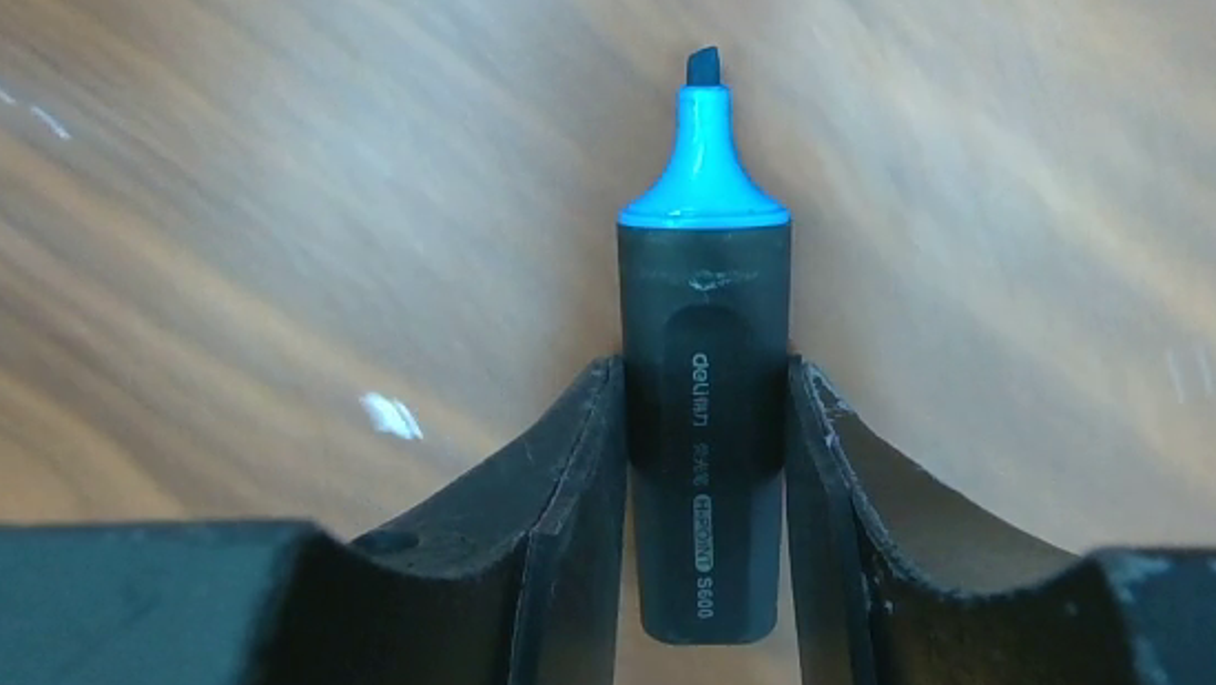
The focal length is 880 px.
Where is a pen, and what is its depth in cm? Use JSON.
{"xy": [705, 238], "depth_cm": 13.0}
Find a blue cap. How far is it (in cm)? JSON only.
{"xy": [705, 189], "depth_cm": 13.1}
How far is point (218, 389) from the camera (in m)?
0.151
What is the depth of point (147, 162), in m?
0.142
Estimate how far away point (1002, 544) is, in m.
0.075
